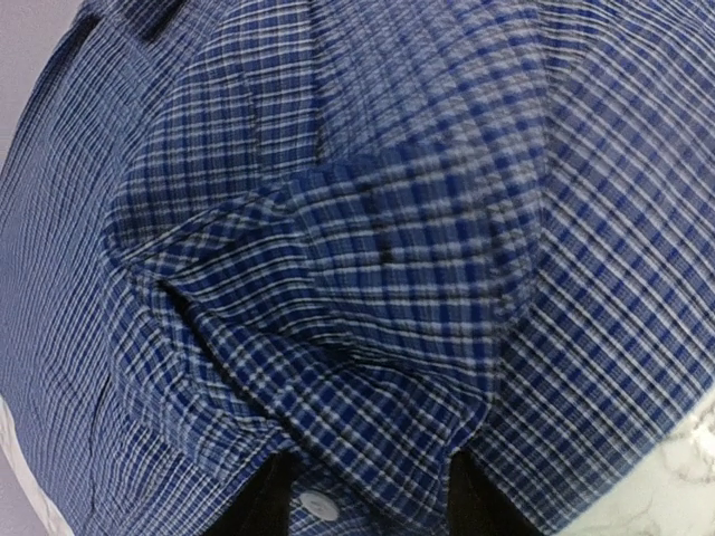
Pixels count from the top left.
The spot at (39, 307) or the spot at (152, 183), farther from camera?
Answer: the spot at (39, 307)
The spot at (249, 379) or the spot at (91, 252), farther from camera?
Answer: the spot at (91, 252)
The spot at (221, 194) or the spot at (463, 109), farther from camera?
Answer: the spot at (221, 194)
What is the true 3D distance from the spot at (221, 194) to the spot at (152, 183)? A rough figure will do.
Answer: approx. 1 in
From the camera, how far is the spot at (230, 452)? A rough figure will do.
Answer: approx. 4 in
How far is the spot at (249, 379) away from the spot at (463, 109)? A rough figure will do.
Answer: approx. 4 in
